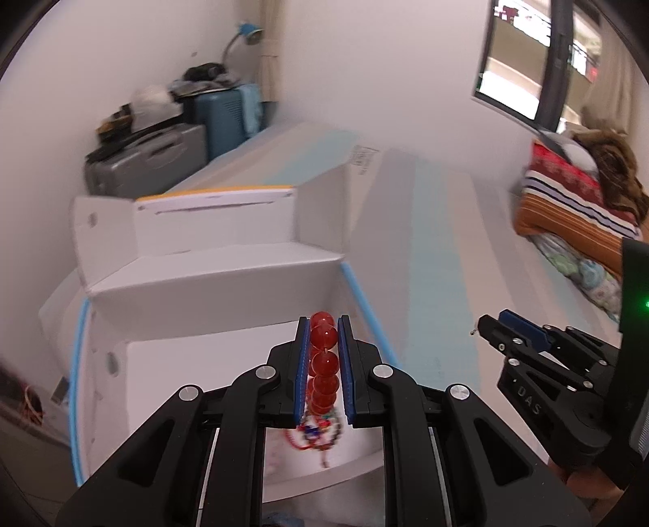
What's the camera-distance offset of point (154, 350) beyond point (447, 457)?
My estimate is 23.9 cm.
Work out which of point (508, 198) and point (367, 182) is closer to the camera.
The closer one is point (367, 182).
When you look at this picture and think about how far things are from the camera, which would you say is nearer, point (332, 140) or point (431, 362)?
It looks like point (431, 362) is nearer.
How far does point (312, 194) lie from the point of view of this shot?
Roughly 40.7 cm.
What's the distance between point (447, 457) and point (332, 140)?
About 114.8 cm apart.
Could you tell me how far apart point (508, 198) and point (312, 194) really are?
Close to 110.9 cm.
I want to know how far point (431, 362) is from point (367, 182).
Around 65.0 cm, point to point.
